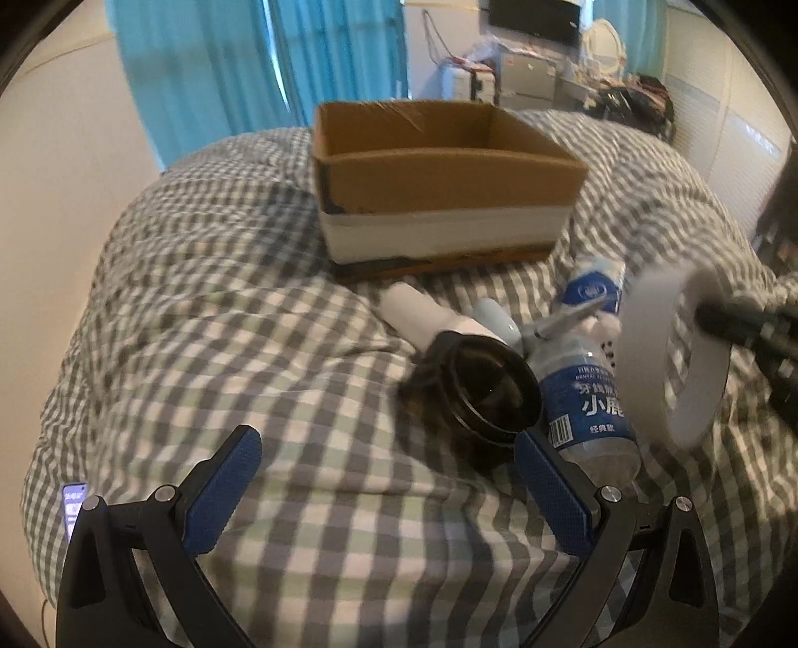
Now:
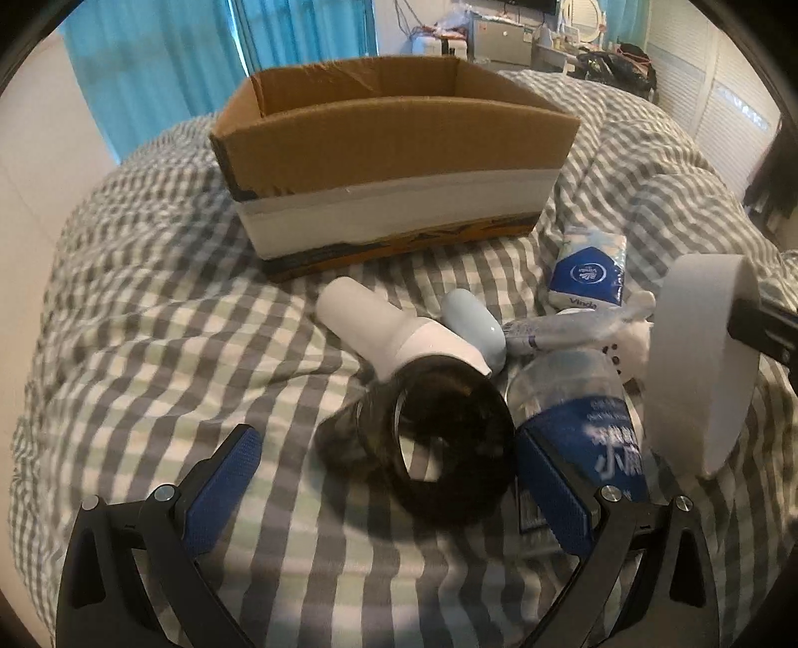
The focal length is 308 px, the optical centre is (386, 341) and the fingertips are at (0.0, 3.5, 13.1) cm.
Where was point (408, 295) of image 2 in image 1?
[448, 304]
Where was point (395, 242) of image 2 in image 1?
[440, 261]
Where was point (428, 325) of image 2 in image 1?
[468, 321]
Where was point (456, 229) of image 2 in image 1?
[489, 251]
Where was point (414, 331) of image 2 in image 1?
[459, 323]
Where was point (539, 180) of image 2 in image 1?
[556, 216]
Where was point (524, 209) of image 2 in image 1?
[543, 238]
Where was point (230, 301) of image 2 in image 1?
[312, 293]
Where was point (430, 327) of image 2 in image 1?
[469, 322]
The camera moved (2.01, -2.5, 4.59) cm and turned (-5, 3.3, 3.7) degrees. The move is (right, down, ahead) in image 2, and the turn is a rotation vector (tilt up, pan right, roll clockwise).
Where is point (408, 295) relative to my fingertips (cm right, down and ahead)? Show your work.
In image 1: (448, 304)
Lens distortion: small
With the camera's turn undone = (448, 304) rotated by (5, -3.3, -3.7) degrees = (427, 273)
Disparity in y = 273 - 295 = -22 px
Pixels from centre = 273 - 341 = -68 px
Depth = (focal length * move down - pixels from centre * move ahead) / disparity = (308 * (-2.5) - (-68) * 4.59) / (-22) = (-770 - (-312.12)) / (-22) = -457.88 / (-22) = 20.8 cm
Right of the camera = (x - centre x) * depth / focal length = (408 - 386) * 20.8 / 308 = 1.5 cm
Down from the camera = (y - centre y) * depth / focal length = (295 - 341) * 20.8 / 308 = -3.1 cm
Offset = (right, down, depth) - fingertips = (1.5, -3.1, 20.8) - (0.0, 3.5, 13.1) = (1.5, -6.6, 7.7) cm
Is that point where the fingertips would close? no
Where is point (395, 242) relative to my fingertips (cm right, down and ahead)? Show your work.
In image 1: (440, 261)
Lens distortion: too large to triangulate
Estimated depth: about 18.9 cm
Right of the camera: about 0.6 cm
Down from the camera: about -6.3 cm
Offset = (right, down, depth) - fingertips = (0.6, -6.3, 18.9) - (0.0, 3.5, 13.1) = (0.6, -9.8, 5.8) cm
Is that point where the fingertips would close? no
